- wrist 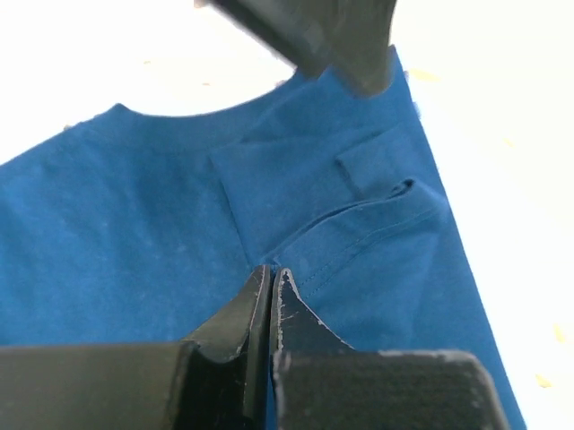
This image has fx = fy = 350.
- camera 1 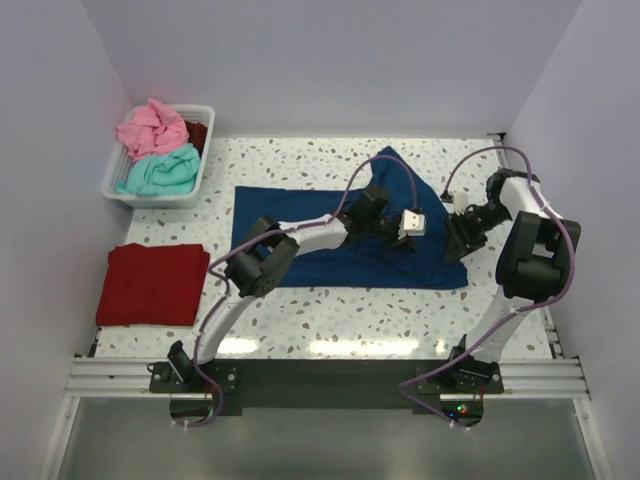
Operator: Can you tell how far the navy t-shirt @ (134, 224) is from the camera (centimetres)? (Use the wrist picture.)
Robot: 19.8
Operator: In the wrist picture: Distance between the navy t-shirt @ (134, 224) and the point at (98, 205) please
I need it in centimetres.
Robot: 2.7
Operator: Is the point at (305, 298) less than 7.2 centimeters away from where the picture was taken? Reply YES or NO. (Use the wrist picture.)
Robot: NO
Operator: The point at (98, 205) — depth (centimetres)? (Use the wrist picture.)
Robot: 20.3
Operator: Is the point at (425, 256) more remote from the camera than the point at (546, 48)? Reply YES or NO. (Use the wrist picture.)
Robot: NO
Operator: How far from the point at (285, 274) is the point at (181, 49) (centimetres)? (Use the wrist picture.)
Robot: 19.9
